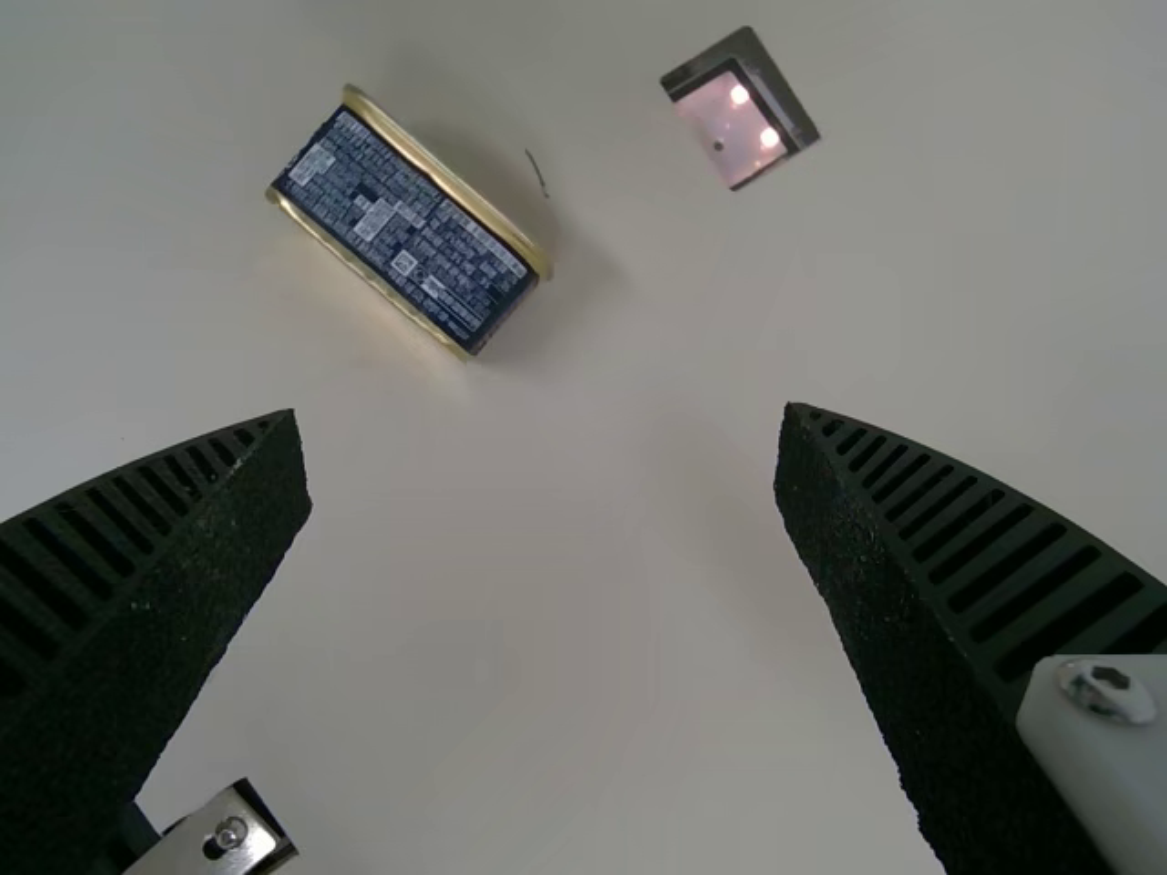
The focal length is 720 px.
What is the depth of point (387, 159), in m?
0.253
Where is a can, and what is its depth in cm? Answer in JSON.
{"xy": [367, 190], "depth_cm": 25.3}
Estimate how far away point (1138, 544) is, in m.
0.340
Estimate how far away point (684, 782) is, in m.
0.315
